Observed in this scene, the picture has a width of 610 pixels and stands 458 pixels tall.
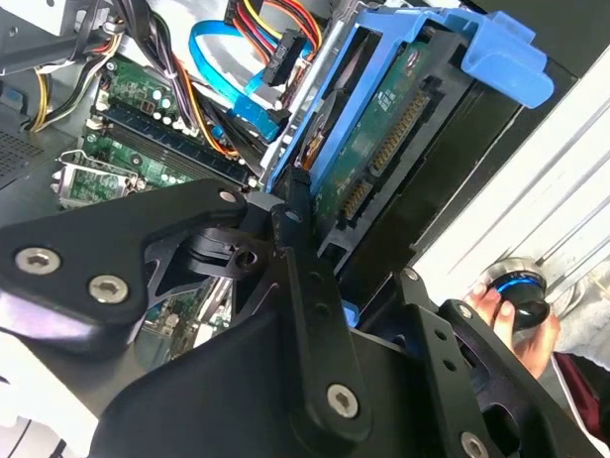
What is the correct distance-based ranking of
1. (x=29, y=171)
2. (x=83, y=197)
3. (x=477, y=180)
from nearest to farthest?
(x=477, y=180) → (x=29, y=171) → (x=83, y=197)

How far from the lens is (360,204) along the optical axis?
0.369 ft

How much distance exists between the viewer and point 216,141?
321 millimetres

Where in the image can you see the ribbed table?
(571, 192)

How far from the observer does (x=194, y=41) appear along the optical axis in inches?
7.44

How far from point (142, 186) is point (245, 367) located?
0.359 meters

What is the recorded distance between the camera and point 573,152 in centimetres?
37.5

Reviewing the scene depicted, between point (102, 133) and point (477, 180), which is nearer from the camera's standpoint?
point (477, 180)

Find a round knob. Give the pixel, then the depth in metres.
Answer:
(517,292), 0.415 metres

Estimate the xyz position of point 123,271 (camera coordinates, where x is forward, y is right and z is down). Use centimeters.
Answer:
(7.0, -3.2, 0.8)

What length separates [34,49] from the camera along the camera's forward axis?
0.228 meters

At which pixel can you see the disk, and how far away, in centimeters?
(383, 133), 10.6 centimeters

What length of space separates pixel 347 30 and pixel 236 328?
0.538 ft

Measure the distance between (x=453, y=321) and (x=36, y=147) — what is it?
0.367 metres

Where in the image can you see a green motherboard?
[137, 154]

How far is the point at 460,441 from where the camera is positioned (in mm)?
66

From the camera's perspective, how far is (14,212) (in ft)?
1.041

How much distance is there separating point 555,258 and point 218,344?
471 mm

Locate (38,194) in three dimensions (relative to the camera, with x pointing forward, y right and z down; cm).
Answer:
(34.3, -23.7, -3.0)

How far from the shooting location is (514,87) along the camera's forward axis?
89 millimetres

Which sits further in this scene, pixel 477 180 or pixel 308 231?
pixel 477 180
